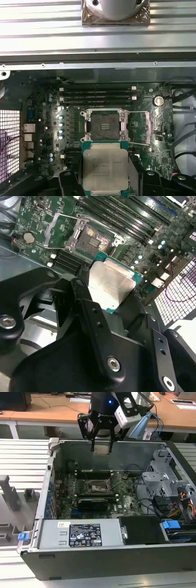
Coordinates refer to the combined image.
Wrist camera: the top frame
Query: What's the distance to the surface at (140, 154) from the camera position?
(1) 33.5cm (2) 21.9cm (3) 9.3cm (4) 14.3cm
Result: (1) 33.5cm
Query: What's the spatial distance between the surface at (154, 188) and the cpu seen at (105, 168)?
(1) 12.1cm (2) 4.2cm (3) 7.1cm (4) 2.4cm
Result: (3) 7.1cm
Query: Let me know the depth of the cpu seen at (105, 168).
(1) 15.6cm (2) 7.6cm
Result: (1) 15.6cm
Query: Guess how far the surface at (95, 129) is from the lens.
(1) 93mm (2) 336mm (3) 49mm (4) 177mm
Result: (2) 336mm
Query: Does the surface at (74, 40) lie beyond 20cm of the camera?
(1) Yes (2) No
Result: (1) Yes
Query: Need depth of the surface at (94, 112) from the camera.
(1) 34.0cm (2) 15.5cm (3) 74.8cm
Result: (1) 34.0cm
